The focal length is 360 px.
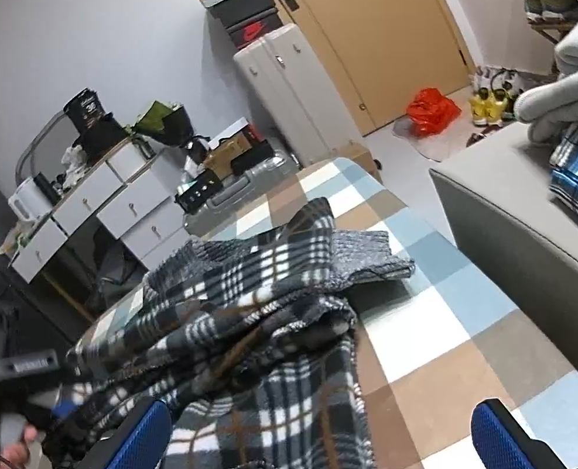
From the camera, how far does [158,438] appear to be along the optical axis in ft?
0.30

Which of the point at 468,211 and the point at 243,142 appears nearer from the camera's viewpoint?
the point at 468,211

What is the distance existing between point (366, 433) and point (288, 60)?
134.0cm

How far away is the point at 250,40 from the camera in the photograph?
1.34 meters

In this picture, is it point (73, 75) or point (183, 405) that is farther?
point (73, 75)

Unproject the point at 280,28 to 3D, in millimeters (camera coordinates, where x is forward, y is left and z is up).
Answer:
(1236, 48, 798)

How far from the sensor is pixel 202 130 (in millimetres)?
1798

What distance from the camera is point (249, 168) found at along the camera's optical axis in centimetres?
125.5

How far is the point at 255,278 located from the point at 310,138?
3.884ft

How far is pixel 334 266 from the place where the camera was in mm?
272

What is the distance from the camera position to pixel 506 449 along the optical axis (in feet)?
0.23

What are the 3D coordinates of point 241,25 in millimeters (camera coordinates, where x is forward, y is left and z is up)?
(1303, 209, 866)

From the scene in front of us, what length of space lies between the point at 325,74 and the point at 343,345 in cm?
127.8

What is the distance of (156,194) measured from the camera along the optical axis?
146.3cm

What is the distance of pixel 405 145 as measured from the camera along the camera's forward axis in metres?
1.53

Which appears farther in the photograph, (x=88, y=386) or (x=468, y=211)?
(x=88, y=386)

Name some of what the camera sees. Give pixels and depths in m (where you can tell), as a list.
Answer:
- grey ledge (575,328): 0.167 m
- grey ribbed hem (363,252)

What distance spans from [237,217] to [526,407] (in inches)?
20.93
